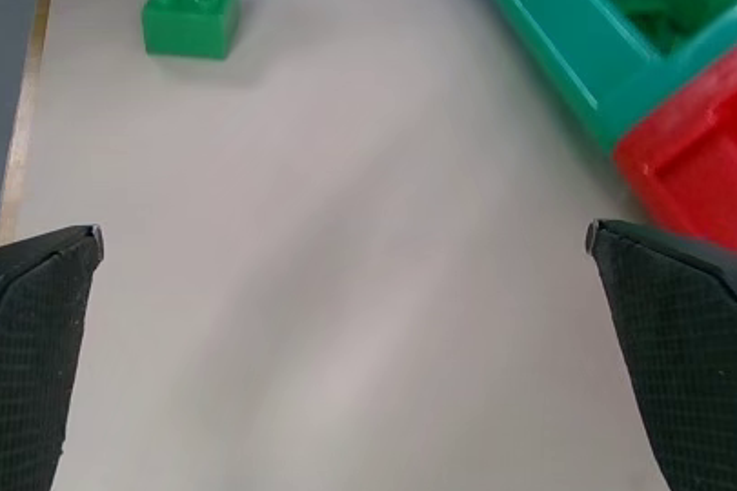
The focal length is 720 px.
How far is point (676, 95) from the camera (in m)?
0.194
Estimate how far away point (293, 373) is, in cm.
18.2
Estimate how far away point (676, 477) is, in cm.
8.0
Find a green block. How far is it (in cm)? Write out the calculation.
Pixel: (190, 11)
Opposite edges: (142, 9), (237, 18)
Span in the image = sqrt((237 - 142)^2 + (18 - 9)^2) = 95 px
True span ≈ 3.6 cm
Depth = focal length * true span / span in the image = 720 * 3.6 / 95 = 27.3 cm
